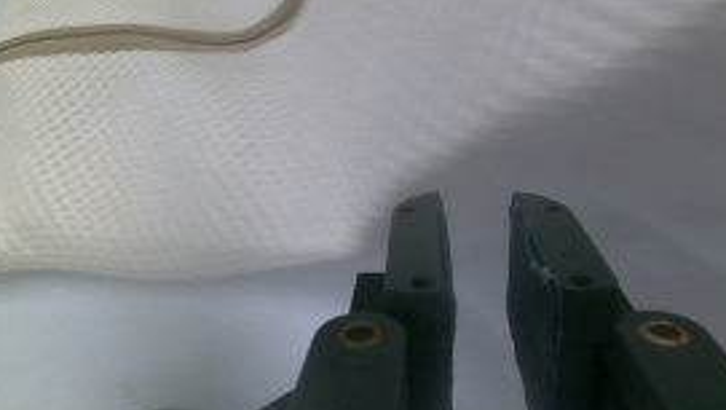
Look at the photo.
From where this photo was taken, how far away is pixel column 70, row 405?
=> 16.4 cm
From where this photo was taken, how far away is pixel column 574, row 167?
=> 15.7 cm
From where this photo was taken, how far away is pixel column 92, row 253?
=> 17.7 cm
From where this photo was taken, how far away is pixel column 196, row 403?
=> 15.0 cm
